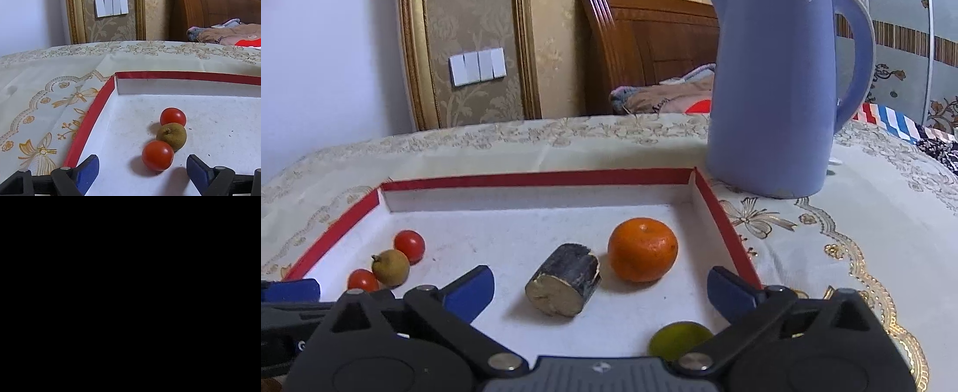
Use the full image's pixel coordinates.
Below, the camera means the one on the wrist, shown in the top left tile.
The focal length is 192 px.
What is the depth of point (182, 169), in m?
0.169
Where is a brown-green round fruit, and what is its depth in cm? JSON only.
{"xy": [172, 134], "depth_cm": 17.4}
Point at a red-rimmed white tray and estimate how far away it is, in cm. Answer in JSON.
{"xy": [104, 106], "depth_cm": 22.3}
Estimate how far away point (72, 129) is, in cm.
21.3
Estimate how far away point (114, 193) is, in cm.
14.9
